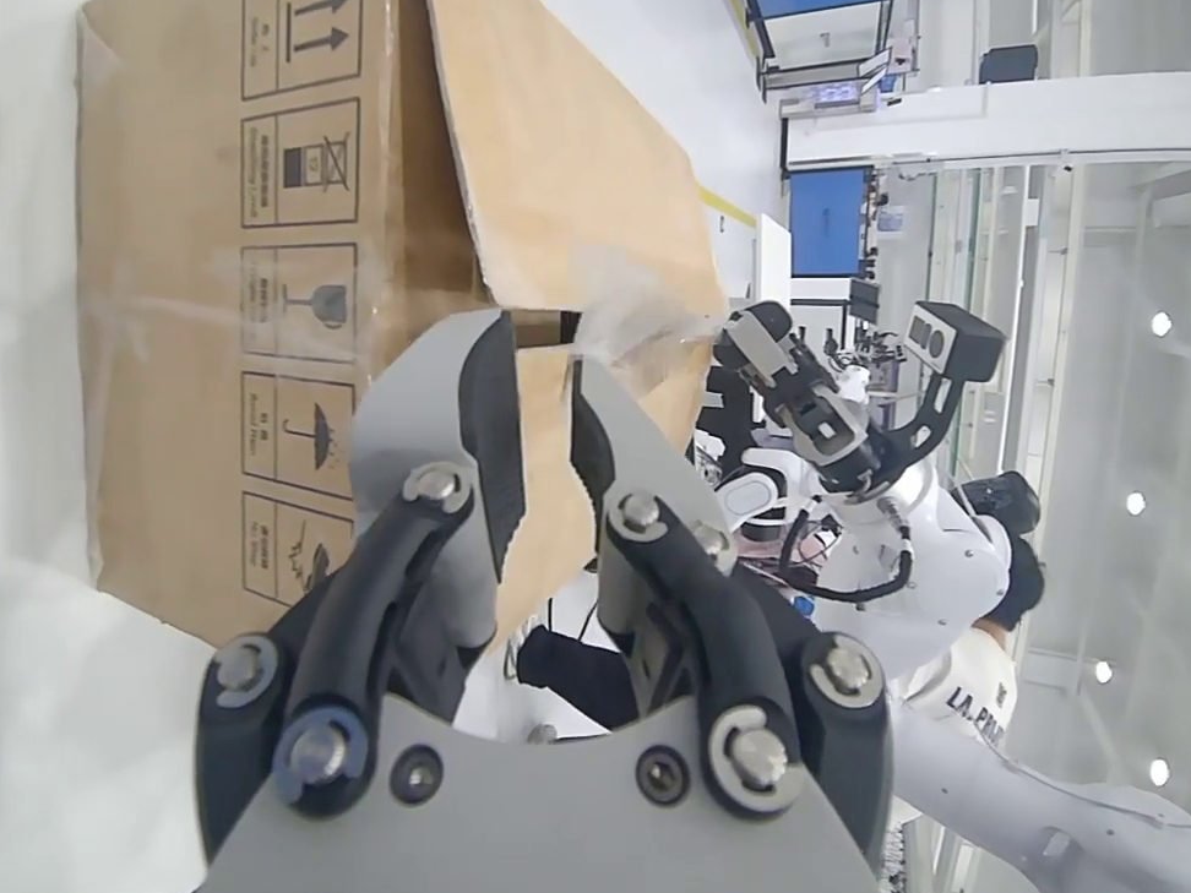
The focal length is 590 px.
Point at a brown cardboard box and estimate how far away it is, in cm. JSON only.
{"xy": [291, 94], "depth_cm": 16.1}
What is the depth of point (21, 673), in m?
0.216
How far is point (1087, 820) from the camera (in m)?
0.466
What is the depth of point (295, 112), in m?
0.161
